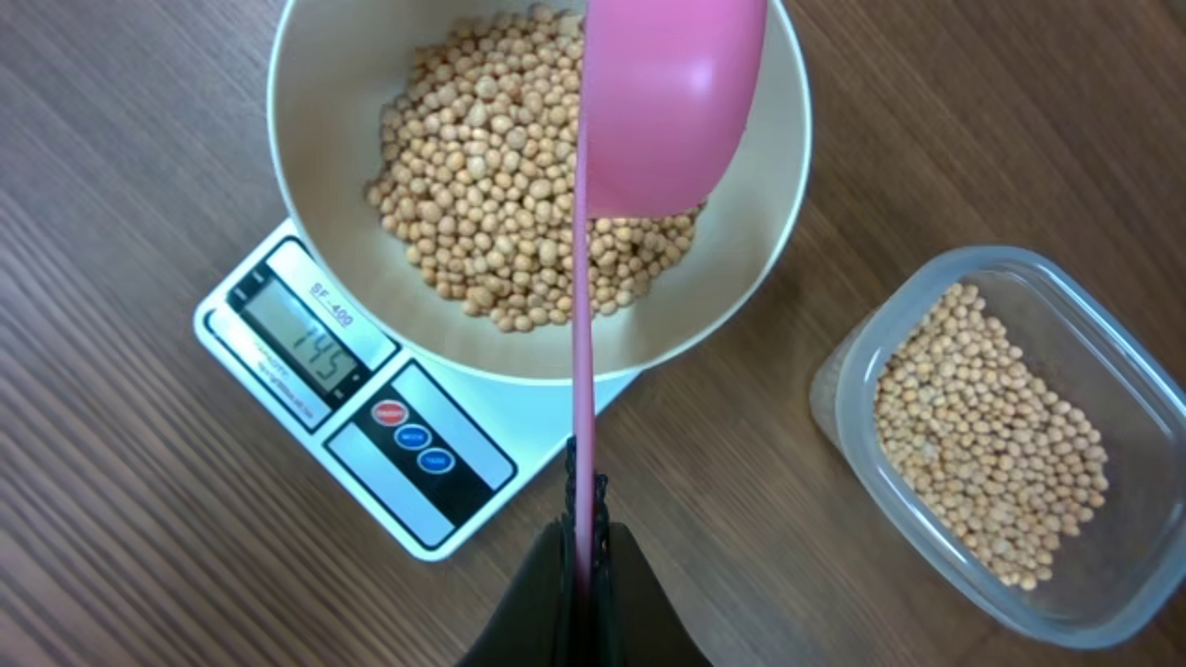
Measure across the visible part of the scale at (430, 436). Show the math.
Real span: about 15.1 cm
Edge pixels: (263, 243), (513, 493)
Span in the image = sqrt((513 - 263)^2 + (493 - 243)^2) = 354 px
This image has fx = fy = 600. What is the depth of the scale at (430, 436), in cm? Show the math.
Depth = focal length * real span / span in the image = 600 * 15.1 / 354 = 25.6 cm
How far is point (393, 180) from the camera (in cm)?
23.2
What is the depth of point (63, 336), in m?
0.260
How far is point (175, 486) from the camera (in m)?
0.264
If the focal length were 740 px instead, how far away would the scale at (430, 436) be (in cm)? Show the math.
Depth = focal length * real span / span in the image = 740 * 15.1 / 354 = 31.6 cm
